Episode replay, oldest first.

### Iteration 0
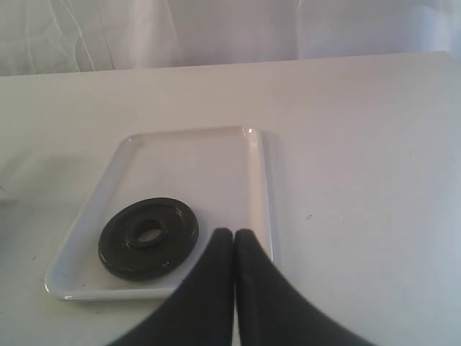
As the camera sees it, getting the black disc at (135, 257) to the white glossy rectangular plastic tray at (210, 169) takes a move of 6 cm to the right, 7 cm up and 10 cm forward.

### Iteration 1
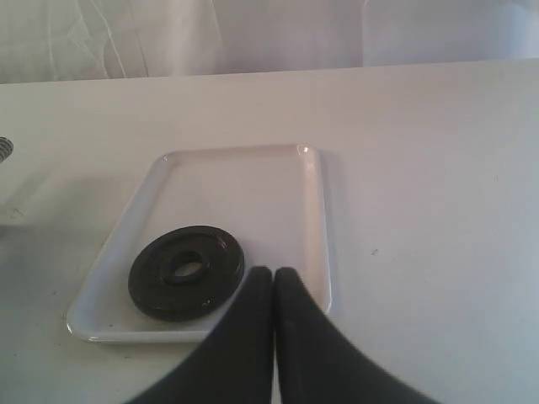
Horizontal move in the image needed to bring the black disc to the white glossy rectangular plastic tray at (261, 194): right.
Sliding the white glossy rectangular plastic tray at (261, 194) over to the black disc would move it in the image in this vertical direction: down.
